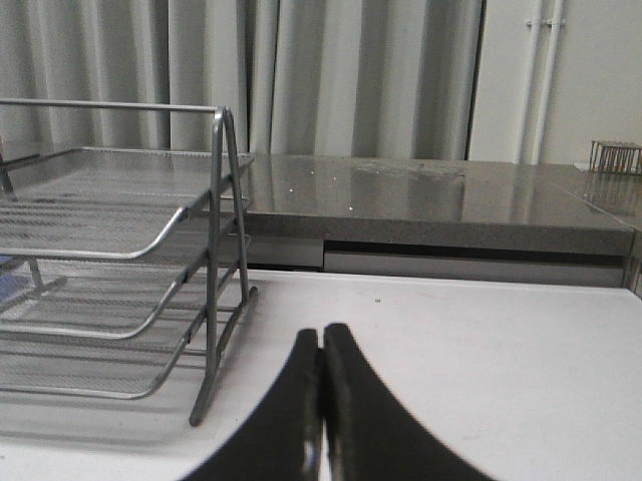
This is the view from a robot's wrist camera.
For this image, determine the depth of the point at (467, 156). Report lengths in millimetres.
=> 1233 mm
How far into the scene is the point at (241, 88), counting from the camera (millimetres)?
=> 1228 mm
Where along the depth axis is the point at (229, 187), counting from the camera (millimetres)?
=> 529 mm
